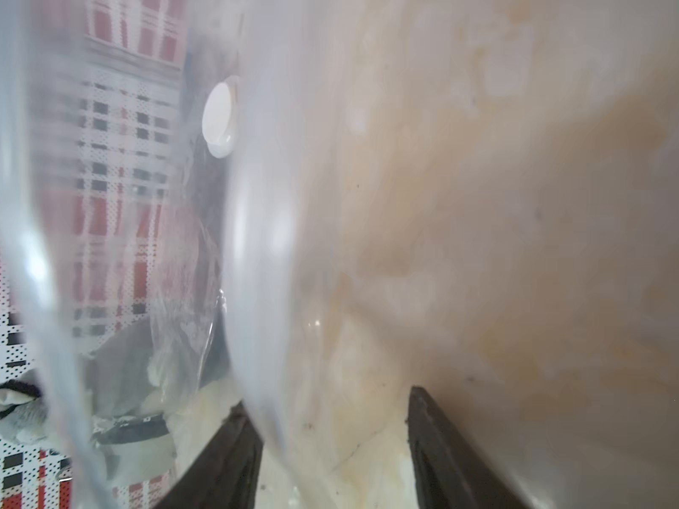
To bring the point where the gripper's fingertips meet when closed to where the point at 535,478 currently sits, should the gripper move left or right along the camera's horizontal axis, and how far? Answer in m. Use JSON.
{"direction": "right", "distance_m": 0.054}

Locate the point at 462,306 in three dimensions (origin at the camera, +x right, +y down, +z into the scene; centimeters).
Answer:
(4.0, 1.6, 9.4)

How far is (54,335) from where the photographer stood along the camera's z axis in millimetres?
474

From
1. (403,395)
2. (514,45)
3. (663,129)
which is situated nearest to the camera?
(663,129)

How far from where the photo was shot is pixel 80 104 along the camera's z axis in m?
0.524

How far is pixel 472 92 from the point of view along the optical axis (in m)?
0.091

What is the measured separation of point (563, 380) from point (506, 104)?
71 millimetres

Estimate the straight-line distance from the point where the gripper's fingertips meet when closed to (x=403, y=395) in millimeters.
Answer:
32

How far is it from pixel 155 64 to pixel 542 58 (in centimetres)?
68.1

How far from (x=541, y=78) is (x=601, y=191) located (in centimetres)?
3.2

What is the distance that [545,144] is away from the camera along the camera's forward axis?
7.6 cm

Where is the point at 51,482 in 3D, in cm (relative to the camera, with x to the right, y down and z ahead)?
(-50.6, 37.3, 48.6)

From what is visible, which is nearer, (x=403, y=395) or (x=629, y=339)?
(x=629, y=339)

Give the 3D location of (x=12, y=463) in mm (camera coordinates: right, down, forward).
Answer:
(-542, 323, 458)

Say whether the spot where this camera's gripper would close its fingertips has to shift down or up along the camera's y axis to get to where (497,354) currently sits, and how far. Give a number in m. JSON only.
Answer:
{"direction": "up", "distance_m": 0.022}

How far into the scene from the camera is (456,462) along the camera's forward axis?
6.3cm

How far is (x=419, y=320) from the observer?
107 millimetres

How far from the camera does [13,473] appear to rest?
458 mm

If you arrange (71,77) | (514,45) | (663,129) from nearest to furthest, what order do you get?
(663,129)
(514,45)
(71,77)

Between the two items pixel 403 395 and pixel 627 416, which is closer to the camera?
pixel 627 416

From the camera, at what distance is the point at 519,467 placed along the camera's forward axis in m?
0.081

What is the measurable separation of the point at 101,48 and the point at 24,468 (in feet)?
2.329

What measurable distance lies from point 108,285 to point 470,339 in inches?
26.18

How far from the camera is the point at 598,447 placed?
0.068 meters

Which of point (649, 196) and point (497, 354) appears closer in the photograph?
point (649, 196)

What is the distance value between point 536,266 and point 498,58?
5.7 centimetres

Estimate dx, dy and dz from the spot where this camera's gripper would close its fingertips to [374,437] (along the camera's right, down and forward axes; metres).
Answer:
(0.017, 0.023, 0.027)
